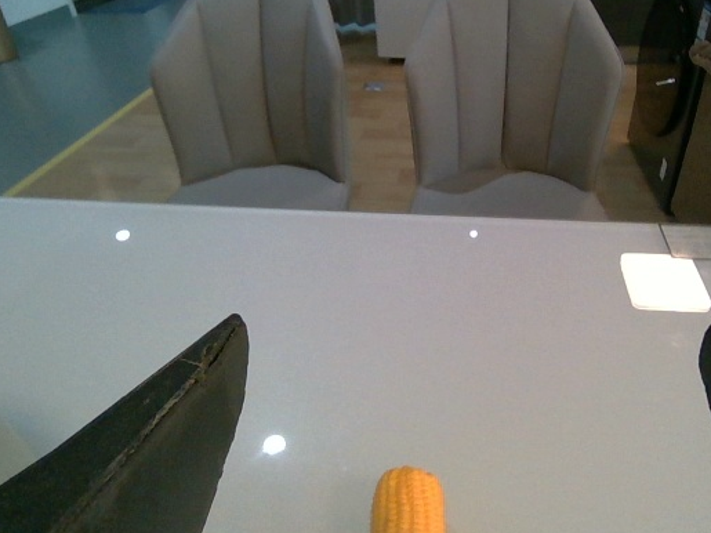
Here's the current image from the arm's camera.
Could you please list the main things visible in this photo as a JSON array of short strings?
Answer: ["white table", "two upholstered chairs", "yellow-orange corn", "dark gripper finger", "wooden floor"]
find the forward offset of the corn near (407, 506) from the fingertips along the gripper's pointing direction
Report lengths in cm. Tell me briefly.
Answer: Around 13.8 centimetres to go.
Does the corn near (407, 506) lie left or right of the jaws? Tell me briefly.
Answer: Looks like left.
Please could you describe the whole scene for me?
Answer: A glossy white table fills most of the view, with a piece of yellow-orange corn at the bottom edge and a dark gripper finger at the lower left. Two light grey-beige upholstered chairs stand on the far side of the table. Behind them are a wood-look floor and a blue-green floor area bordered by a yellow line.
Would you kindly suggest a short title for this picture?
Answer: Tabletop view from a gripper
